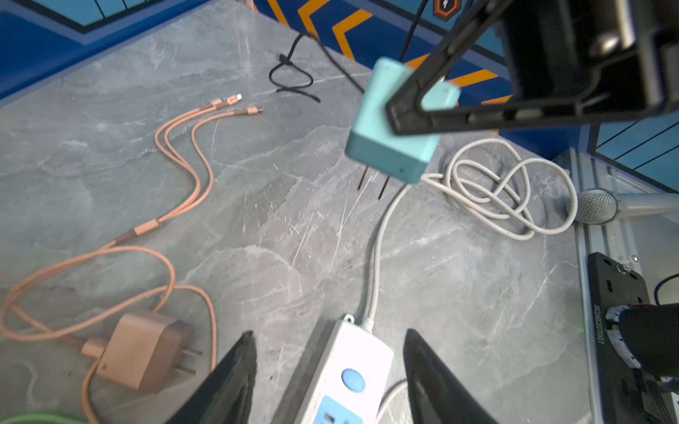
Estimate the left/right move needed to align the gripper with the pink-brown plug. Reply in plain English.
Just about 13.3 centimeters to the left.
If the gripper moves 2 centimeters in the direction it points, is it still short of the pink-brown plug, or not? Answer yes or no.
Yes.
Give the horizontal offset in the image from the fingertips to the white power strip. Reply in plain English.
1.7 centimeters to the right to line up with the white power strip.
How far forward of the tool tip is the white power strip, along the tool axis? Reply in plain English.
5.6 centimeters or so.
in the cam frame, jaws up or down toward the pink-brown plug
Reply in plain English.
The answer is down.
